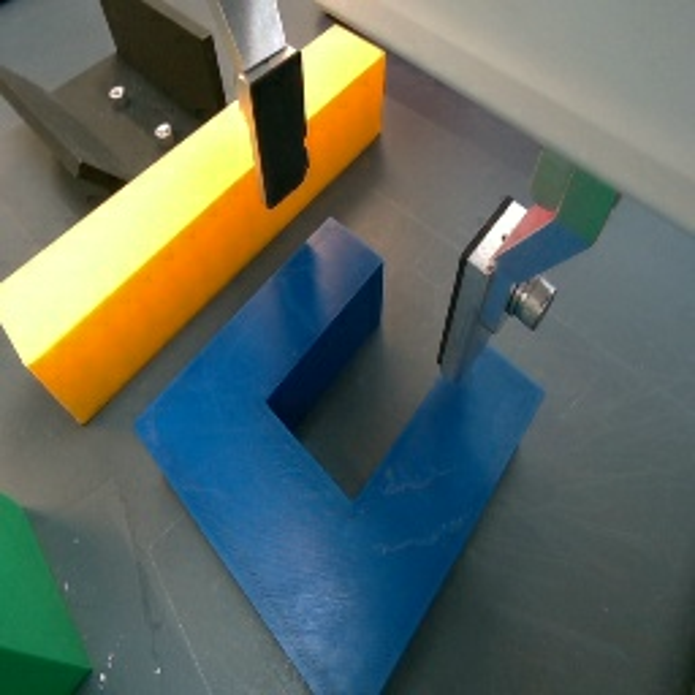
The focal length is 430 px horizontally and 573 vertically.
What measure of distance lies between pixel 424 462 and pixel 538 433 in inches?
2.47

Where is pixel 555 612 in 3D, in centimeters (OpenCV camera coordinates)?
(7.2, 6.6, 14.0)

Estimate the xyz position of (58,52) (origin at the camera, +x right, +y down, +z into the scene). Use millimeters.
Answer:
(-211, -165, 314)

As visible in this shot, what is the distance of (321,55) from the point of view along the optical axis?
8.84 inches

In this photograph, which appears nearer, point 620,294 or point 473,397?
point 473,397

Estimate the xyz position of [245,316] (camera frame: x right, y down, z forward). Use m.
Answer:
(-0.036, -0.009, 0.161)

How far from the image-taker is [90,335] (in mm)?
161

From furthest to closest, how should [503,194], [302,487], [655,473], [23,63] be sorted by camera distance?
1. [23,63]
2. [503,194]
3. [655,473]
4. [302,487]

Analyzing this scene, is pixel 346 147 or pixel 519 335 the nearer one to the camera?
pixel 519 335

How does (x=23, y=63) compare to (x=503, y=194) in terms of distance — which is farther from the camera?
(x=23, y=63)

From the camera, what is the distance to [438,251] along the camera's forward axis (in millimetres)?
211

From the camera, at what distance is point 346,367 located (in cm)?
18.4

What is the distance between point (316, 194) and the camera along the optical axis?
0.231 meters

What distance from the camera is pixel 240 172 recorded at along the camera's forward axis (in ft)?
0.610

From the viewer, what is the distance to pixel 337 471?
0.539 ft

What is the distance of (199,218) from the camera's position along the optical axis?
6.99 inches

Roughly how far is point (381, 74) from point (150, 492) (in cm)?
19.3

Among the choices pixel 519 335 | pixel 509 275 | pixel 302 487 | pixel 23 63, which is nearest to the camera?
pixel 509 275

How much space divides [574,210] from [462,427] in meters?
0.064

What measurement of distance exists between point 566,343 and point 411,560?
112mm

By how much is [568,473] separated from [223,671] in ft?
0.439

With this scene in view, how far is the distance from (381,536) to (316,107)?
154 millimetres

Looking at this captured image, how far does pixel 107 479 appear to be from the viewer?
0.167 meters
